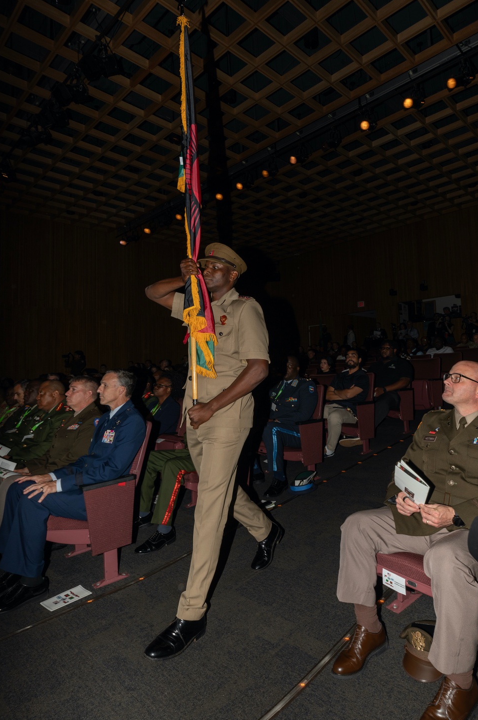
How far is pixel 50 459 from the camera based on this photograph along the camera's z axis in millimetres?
2902

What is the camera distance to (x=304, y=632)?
5.91ft

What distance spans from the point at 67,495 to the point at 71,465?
1.15 ft

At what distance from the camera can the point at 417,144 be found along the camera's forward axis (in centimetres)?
943

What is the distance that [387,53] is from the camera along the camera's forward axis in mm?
6977

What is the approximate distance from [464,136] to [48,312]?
1139 cm

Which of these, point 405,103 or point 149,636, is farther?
point 405,103

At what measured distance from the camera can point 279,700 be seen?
4.79ft

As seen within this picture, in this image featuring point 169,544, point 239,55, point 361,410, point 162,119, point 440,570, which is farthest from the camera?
point 162,119

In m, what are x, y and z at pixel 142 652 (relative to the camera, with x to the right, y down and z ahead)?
(-0.39, 1.17, 1.73)

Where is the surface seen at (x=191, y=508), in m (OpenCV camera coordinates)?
(-0.37, 1.15, 3.36)

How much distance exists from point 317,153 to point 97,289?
7.88 metres

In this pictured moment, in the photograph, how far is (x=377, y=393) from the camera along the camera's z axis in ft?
16.9

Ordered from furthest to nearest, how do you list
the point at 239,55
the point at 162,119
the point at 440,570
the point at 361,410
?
the point at 162,119
the point at 239,55
the point at 361,410
the point at 440,570

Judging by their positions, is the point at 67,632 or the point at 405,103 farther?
the point at 405,103

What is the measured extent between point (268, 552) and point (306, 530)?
0.48 metres

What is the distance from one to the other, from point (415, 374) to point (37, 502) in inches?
229

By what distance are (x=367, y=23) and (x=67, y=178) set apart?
7.28 metres

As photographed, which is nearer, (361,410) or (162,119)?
(361,410)

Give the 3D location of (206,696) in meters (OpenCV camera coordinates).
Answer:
(-0.11, 1.16, 1.50)

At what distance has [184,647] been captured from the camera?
5.61 ft

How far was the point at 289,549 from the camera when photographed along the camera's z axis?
2.53 m

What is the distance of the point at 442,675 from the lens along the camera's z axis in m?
1.54
